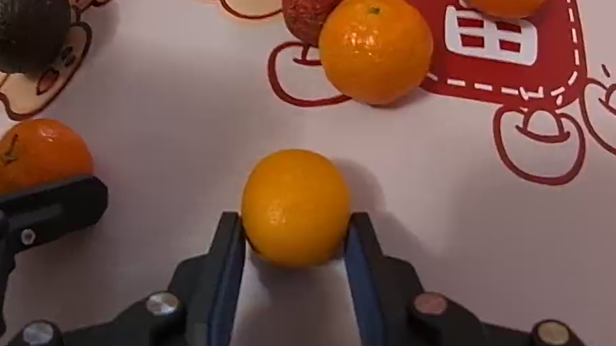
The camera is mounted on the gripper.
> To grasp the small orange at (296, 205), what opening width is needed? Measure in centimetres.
Around 3.0 cm.
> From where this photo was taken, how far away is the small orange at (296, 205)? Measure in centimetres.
Around 10.6 cm.
